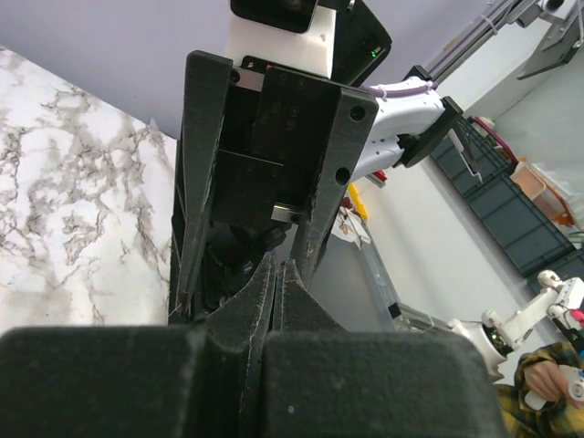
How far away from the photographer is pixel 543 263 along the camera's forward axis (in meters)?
2.02

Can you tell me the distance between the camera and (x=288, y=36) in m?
0.18

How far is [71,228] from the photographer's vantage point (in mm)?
401

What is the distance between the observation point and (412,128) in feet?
1.51

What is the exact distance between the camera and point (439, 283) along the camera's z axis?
2327 mm

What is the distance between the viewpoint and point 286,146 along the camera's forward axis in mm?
201

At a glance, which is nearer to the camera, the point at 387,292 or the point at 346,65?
the point at 346,65

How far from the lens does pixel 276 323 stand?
84 millimetres

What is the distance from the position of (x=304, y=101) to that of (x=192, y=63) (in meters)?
0.06

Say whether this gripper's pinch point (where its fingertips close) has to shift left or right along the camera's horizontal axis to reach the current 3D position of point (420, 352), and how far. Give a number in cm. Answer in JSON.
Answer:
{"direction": "right", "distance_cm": 1.8}

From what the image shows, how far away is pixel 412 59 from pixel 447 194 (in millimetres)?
2045

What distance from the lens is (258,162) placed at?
0.20 metres

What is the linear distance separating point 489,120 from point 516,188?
658 mm

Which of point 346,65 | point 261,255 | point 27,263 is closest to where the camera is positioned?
point 346,65

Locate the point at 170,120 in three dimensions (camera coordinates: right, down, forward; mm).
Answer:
(-239, -197, 684)

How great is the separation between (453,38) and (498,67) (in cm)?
154.4

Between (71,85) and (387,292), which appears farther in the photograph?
(387,292)

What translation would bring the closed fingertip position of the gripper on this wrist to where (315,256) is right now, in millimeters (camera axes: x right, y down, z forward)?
(17, -2, 26)

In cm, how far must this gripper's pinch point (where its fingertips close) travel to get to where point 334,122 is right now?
8.0

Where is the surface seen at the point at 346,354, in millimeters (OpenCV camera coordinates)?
(5, 12, 33)

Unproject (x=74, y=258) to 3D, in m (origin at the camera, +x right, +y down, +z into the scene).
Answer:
(-0.236, 0.038, 0.380)

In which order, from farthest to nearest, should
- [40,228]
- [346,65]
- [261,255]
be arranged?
[261,255] → [40,228] → [346,65]

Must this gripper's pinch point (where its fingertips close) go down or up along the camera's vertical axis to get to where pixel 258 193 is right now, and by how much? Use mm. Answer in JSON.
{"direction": "up", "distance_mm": 36}

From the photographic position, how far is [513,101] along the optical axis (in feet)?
8.35

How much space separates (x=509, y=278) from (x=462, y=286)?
0.27 m

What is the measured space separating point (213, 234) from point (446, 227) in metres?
2.25

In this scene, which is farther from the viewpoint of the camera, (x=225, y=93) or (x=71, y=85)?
(x=71, y=85)
